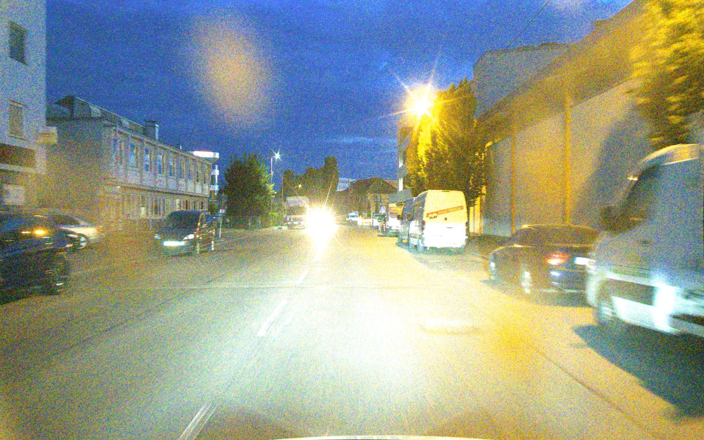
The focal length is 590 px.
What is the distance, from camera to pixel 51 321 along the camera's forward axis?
8.93 m

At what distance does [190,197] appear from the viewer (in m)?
57.1

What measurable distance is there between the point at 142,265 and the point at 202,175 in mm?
43128

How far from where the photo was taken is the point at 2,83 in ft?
83.2

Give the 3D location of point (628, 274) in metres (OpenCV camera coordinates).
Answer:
(3.33, 0.67, 7.28)

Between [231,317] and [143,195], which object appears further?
[143,195]

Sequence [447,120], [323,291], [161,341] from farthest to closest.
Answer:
[447,120], [323,291], [161,341]

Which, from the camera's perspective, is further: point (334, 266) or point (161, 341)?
point (334, 266)

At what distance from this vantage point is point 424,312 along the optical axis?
934 centimetres

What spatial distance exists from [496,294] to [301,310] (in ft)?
14.2

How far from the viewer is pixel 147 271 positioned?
16.7 metres

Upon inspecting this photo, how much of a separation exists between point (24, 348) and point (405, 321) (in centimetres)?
487

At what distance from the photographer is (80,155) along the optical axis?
36552 millimetres

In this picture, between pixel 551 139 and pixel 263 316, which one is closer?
pixel 263 316

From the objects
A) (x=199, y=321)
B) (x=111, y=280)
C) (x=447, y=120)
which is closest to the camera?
(x=199, y=321)

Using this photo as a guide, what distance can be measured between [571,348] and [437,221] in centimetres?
1784

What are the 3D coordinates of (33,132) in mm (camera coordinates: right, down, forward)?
(-15308, -3754, 27905)

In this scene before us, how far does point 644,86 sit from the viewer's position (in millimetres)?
13516

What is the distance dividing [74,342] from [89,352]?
81cm

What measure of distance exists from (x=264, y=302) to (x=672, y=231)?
649 centimetres

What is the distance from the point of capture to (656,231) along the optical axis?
663 cm

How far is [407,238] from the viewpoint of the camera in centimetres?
3380

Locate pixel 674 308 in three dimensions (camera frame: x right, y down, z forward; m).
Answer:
(3.47, 0.97, 6.48)
